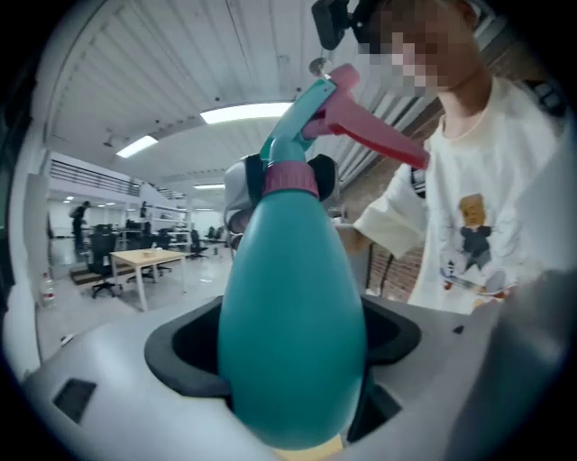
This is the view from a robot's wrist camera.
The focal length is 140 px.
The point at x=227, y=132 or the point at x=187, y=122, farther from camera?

the point at x=227, y=132

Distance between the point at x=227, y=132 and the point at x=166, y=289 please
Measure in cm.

322 centimetres

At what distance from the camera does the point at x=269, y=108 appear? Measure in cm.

117 centimetres

